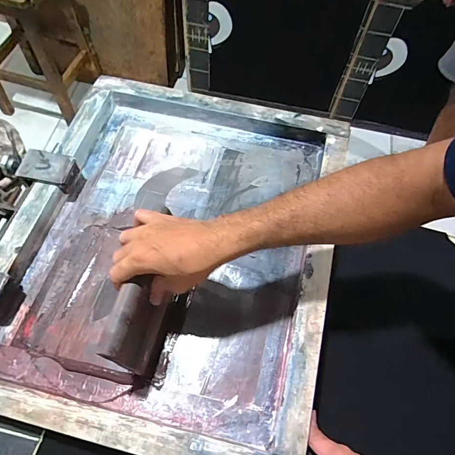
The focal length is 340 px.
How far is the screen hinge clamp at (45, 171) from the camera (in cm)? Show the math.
Opposite edges: (4, 156), (79, 178)
Physical size ≈ 12.6 cm
Size in the image = √((79 − 4)² + (178 − 156)²) = 78 px
Depth = focal length × physical size / size in the image = 340 × 12.6 / 78 = 54.9 cm
